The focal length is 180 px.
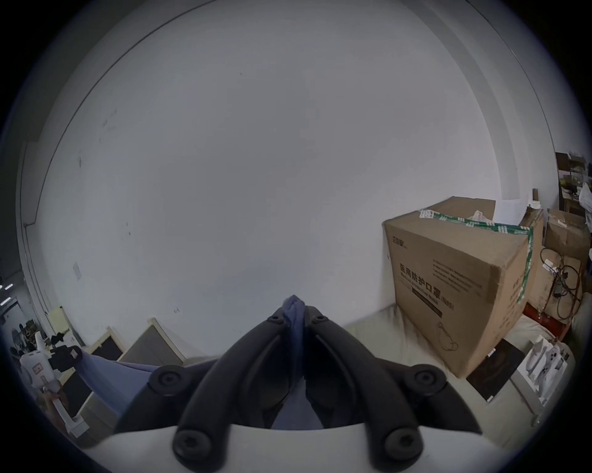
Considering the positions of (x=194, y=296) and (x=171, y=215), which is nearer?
(x=171, y=215)

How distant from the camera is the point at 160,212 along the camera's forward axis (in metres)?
0.72

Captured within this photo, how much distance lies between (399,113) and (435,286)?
80.1 centimetres

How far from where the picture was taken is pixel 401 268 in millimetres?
720

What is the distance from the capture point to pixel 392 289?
2.819ft

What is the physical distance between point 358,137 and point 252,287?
33.88 inches

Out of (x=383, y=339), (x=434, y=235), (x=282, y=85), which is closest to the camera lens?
(x=434, y=235)

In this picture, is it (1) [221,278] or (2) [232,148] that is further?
(1) [221,278]

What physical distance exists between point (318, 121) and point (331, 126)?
0.205ft

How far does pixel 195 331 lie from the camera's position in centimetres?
87.9

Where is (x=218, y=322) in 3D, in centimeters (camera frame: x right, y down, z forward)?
(-43.9, 49.0, 86.3)

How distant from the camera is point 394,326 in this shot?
2.369ft

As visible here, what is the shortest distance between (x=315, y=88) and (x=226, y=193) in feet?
2.09

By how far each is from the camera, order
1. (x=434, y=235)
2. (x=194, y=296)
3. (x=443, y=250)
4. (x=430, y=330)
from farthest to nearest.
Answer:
(x=194, y=296), (x=430, y=330), (x=434, y=235), (x=443, y=250)

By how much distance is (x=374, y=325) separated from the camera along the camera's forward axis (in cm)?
78.5

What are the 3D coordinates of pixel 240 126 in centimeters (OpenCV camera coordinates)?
(-24.3, -48.6, 65.2)

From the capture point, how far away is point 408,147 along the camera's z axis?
0.68 metres

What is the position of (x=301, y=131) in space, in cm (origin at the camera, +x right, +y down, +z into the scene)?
(2.3, -45.1, 66.9)

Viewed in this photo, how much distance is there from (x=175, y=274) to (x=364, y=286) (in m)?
1.01

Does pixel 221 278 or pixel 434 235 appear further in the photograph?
pixel 221 278

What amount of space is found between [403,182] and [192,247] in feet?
3.54

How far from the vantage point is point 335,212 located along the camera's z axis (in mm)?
757

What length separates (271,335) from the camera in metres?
0.07
